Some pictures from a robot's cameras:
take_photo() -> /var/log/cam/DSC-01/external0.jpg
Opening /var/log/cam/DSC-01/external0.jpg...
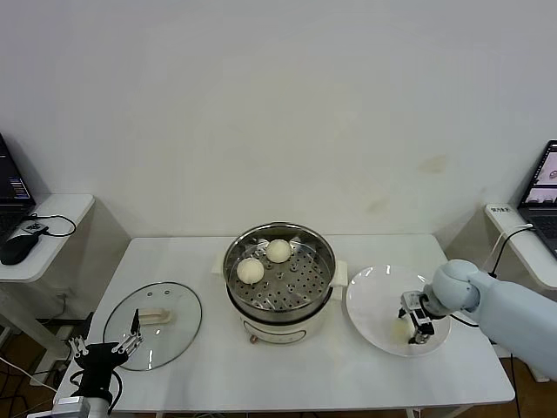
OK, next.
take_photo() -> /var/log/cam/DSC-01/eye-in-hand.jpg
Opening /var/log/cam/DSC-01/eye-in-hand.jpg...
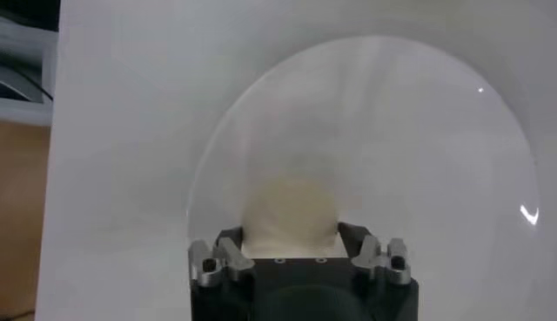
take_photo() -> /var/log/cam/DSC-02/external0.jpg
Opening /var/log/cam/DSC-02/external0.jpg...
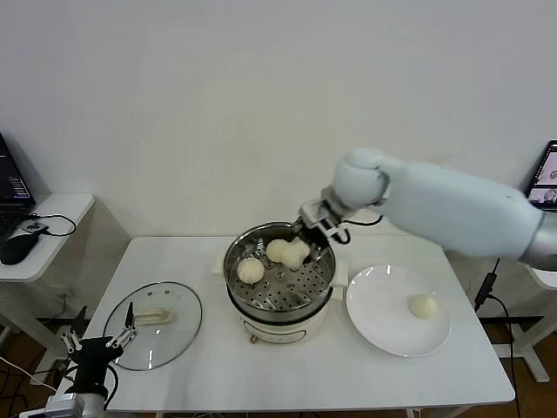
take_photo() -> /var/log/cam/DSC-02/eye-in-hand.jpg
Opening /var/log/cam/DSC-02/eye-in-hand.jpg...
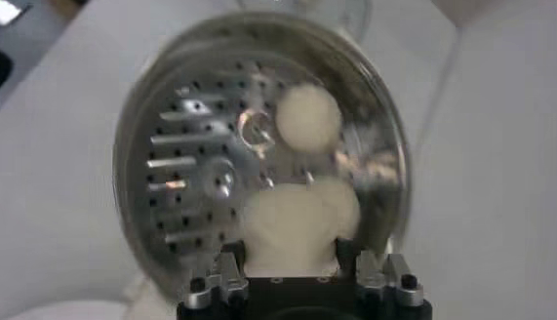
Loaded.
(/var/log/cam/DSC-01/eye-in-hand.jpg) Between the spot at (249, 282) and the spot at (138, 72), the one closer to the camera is the spot at (249, 282).
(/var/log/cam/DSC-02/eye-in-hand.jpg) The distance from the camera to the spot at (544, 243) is 15.8 inches.
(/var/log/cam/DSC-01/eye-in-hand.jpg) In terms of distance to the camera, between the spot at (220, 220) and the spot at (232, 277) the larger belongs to the spot at (220, 220).
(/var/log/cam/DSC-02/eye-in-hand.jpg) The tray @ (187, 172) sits 12.8 inches from the camera.
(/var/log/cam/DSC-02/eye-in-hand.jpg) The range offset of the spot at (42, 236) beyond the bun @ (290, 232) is 6.2 inches.
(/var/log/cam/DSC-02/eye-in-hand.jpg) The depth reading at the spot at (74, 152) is 16.3 inches.
